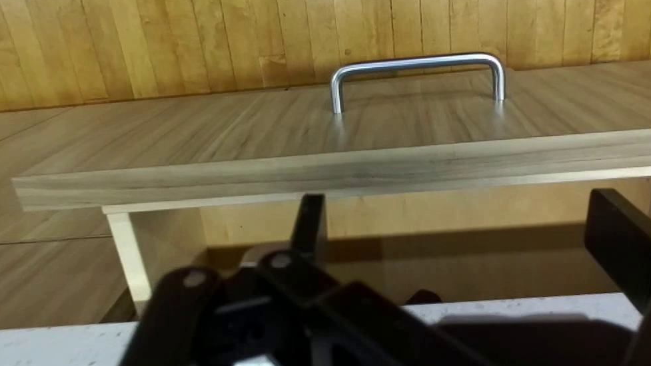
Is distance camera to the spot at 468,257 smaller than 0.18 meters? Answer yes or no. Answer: No.
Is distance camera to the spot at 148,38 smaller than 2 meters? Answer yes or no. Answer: Yes.
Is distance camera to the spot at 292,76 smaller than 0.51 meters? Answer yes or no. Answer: No.
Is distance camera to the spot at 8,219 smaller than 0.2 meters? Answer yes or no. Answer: No.
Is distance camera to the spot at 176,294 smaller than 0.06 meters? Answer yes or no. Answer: No.
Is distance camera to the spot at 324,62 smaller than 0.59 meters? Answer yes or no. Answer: No.
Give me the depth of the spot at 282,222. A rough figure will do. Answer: 0.37 meters.
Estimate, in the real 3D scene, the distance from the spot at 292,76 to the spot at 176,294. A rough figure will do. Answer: 0.97 meters.
